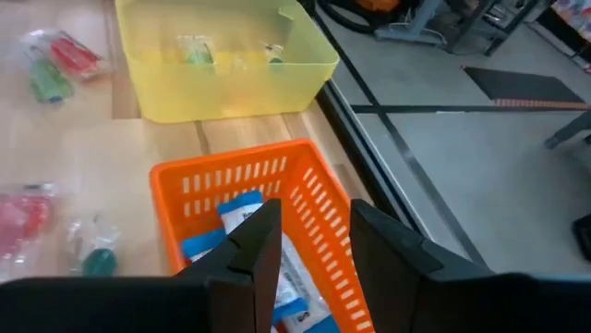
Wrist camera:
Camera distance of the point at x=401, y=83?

7.0 feet

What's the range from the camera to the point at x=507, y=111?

7.7 feet

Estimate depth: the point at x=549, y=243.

5.1 feet

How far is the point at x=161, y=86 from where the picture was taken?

0.8 feet

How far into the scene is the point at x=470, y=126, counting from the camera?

6.7 feet

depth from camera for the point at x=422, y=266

0.2 feet

